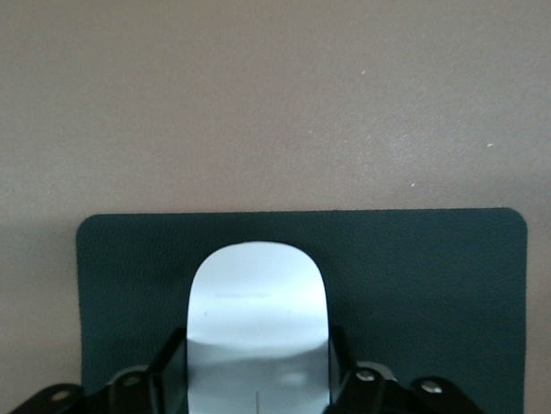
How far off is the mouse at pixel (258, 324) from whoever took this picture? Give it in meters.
0.140
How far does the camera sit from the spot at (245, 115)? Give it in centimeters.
15.4
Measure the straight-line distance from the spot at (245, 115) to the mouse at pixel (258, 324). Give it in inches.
3.5
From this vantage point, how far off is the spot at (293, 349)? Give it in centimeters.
13.9
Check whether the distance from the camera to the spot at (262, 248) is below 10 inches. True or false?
true
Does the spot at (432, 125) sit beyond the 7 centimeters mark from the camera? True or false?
true
